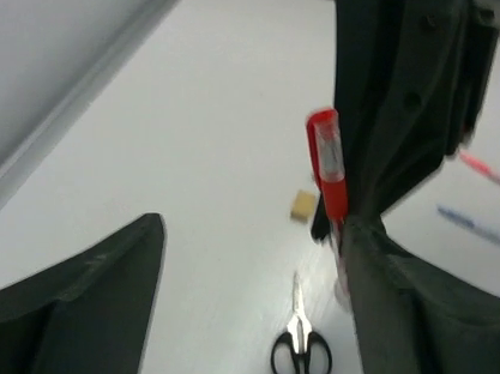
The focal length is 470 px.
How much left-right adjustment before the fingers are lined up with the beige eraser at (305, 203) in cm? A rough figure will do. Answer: 5 cm to the right, roughly.
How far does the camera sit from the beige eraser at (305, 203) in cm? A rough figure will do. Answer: 55 cm from the camera.
